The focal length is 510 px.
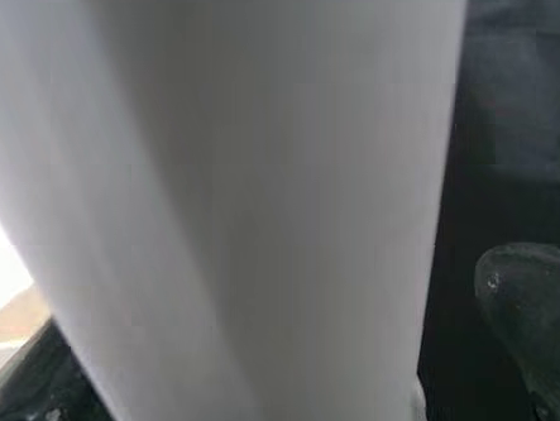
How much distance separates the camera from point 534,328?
0.075 metres

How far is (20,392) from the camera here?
6.1 centimetres

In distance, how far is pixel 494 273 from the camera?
8.6 centimetres

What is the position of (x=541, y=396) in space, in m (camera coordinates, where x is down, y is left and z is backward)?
(0.027, -0.038, -0.073)

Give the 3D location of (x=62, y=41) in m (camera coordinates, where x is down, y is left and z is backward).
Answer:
(-0.021, 0.026, -0.063)

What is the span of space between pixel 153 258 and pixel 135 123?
16 mm

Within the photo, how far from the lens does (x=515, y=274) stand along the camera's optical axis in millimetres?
82

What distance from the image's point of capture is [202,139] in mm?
49

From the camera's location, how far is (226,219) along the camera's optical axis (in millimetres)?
55

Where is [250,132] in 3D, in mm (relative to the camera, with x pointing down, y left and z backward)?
(-7, 3, -48)

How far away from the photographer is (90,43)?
0.201ft

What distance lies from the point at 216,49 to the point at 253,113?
0.58 inches

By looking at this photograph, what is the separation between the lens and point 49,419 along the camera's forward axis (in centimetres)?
5.9

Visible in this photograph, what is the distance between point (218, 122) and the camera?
4.7cm
